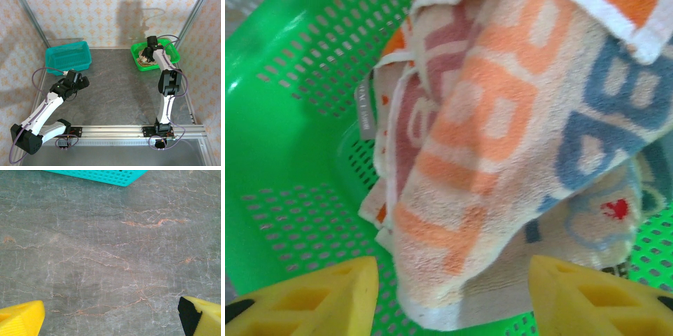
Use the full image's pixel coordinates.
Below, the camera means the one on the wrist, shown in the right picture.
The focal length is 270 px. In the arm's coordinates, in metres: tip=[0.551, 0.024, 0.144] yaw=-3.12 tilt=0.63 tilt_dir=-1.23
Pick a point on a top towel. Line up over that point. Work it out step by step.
Top towel: at (491, 161)
Going straight down, the gripper lands at: (464, 256)
Gap right in the picture ≈ 0.013 m
Gap up in the picture ≈ 0.039 m
Picture right, in the arm's axes = (cos(yaw), sin(yaw)) = (cos(-3.12), sin(-3.12)) = (-1.000, -0.022)
Picture up, in the arm's axes = (-sin(yaw), cos(yaw)) = (0.022, -1.000)
Move = gap right * picture right + gap up * picture up = 0.013 * (-1.000, -0.022) + 0.039 * (0.022, -1.000) = (-0.012, -0.039) m
Target = tip + move = (0.551, 0.024) + (-0.012, -0.039) = (0.539, -0.015) m
Length of the move = sqrt((-0.012)^2 + (-0.039)^2) = 0.041 m
Lined up before moving (within 0.02 m)? 0.041 >= 0.02, so no
